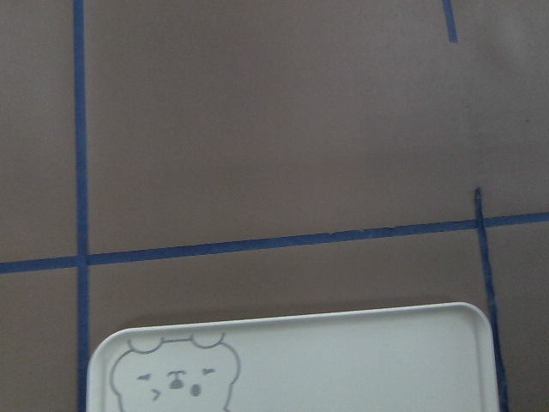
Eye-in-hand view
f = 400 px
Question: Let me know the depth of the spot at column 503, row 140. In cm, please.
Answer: 44.6 cm

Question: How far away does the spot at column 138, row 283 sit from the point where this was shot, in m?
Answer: 0.370 m

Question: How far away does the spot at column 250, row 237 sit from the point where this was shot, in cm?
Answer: 39.1 cm

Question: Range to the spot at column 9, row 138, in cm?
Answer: 37.2 cm

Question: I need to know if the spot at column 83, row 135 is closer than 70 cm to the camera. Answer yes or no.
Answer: yes

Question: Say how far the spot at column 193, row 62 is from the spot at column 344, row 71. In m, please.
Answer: 0.160 m

